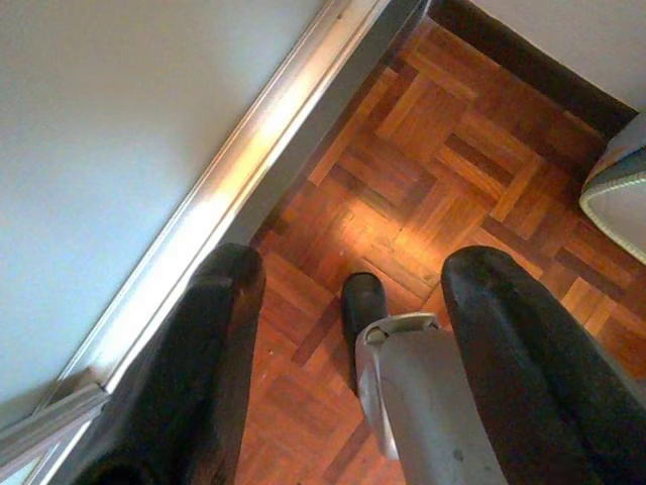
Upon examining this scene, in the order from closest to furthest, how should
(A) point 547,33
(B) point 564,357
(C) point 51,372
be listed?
(B) point 564,357, (C) point 51,372, (A) point 547,33

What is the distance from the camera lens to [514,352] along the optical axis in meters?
0.07

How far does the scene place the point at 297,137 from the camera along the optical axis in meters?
0.54

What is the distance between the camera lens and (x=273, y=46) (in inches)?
17.25

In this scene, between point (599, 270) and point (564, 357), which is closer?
point (564, 357)

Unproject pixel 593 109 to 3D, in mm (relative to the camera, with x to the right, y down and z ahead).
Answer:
(422, -214, 633)

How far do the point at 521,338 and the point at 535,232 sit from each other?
0.66 m

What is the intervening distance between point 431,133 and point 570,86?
22.3cm

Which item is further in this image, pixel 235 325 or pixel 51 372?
pixel 51 372

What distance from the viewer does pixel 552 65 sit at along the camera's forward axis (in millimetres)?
619

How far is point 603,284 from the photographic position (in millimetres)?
644

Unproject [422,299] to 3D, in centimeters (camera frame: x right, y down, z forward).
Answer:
(15.4, 8.6, 64.8)

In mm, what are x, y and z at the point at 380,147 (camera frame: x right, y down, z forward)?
(88, -160, 660)

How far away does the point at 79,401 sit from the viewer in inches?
18.72

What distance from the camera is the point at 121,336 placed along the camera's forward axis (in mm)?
497

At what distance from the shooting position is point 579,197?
2.134ft

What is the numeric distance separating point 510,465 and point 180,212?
0.47 meters

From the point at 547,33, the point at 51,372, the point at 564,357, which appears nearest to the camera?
the point at 564,357

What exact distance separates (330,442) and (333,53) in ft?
1.88

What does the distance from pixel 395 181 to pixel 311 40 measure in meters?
0.26

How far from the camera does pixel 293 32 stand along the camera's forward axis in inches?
17.92

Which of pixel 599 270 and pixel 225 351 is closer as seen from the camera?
pixel 225 351

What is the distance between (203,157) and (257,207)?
0.430 feet
